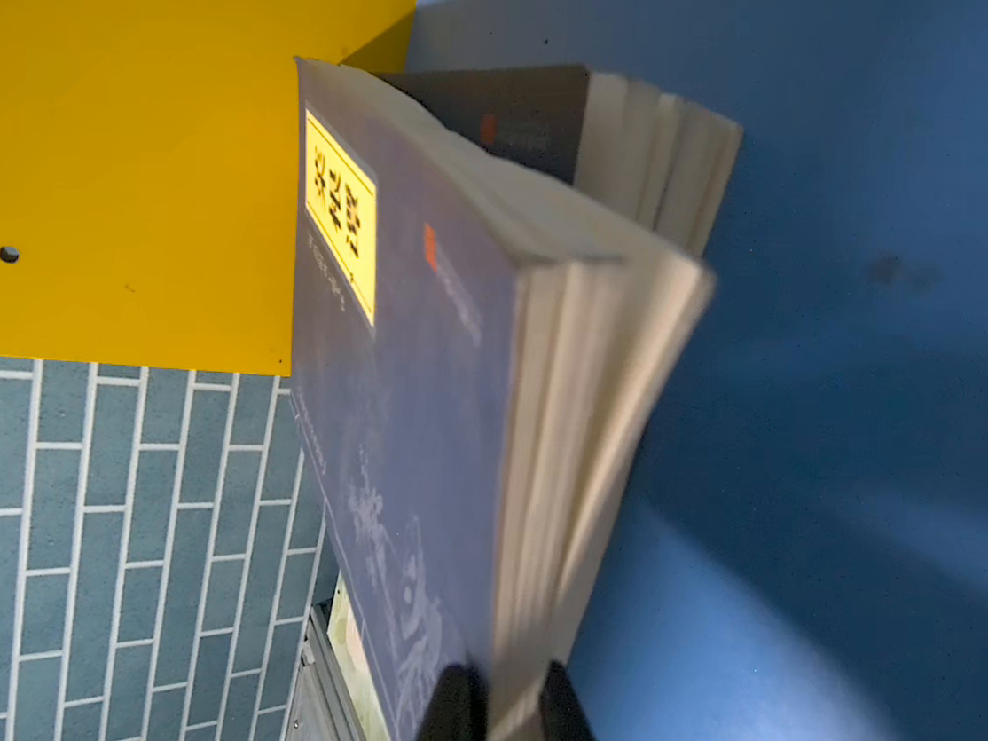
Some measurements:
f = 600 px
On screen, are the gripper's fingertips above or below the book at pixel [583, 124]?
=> below
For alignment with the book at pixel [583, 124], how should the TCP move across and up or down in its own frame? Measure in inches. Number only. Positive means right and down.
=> (0.6, -2.9)
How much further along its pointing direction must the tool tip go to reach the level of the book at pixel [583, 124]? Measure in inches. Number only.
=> 1.5
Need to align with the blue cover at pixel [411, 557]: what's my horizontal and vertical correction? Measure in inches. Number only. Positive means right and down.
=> (-0.6, -0.1)
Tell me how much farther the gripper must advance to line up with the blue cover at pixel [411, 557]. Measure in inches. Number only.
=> 1.0
